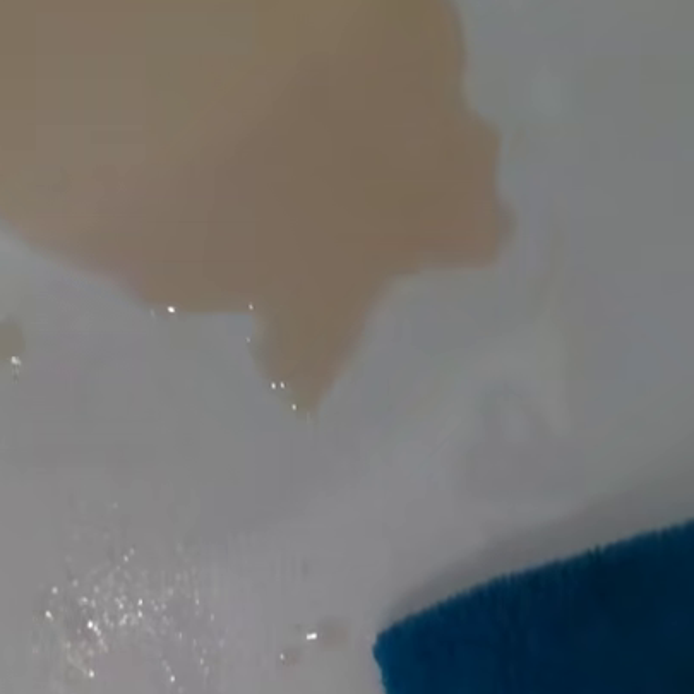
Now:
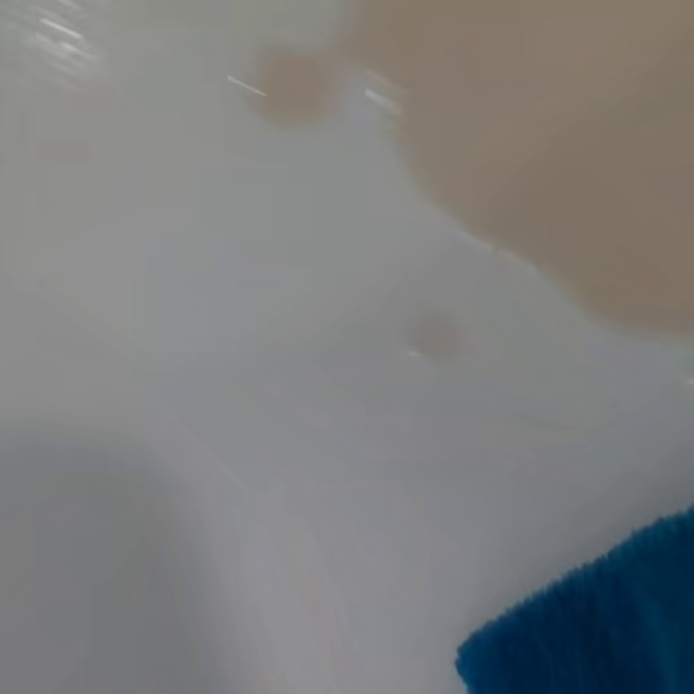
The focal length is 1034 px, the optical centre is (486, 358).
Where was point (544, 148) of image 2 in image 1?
[89, 161]
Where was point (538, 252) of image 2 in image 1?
[95, 258]
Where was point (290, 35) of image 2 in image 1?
out of view
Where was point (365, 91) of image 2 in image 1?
out of view
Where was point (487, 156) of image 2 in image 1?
[36, 175]
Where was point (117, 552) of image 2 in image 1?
out of view
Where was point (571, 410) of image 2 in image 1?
[143, 399]
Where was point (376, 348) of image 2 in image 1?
out of view
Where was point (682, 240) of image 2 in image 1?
[227, 231]
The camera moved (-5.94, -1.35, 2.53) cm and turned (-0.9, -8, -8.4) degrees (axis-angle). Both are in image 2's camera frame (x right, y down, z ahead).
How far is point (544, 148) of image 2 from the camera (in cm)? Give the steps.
In image 1: (89, 161)
Lens distortion: small
Without the rotation = (89, 161) rotated by (0.9, 8, 8.4) degrees = (278, 109)
Disparity in x = 278 - 544 = -266 px
Pixels from centre = 278 - 486 = -208 px
Depth = (focal length × move right - pixels from centre × move ahead) / disparity = (1034 × (-5.94) - (-208) × 2.53) / (-266) = (-6141.96 - (-526.24)) / (-266) = -5615.72 / (-266) = 21.1 cm
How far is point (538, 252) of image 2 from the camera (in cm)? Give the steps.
In image 1: (95, 258)
Lens distortion: small
Without the rotation = (95, 258) rotated by (0.9, 8, 8.4) degrees = (271, 202)
Disparity in x = 271 - 538 = -267 px
Pixels from centre = 271 - 486 = -215 px
Depth = (focal length × move right - pixels from centre × move ahead) / disparity = (1034 × (-5.94) - (-215) × 2.53) / (-267) = (-6141.96 - (-543.95)) / (-267) = -5598.01 / (-267) = 21.0 cm
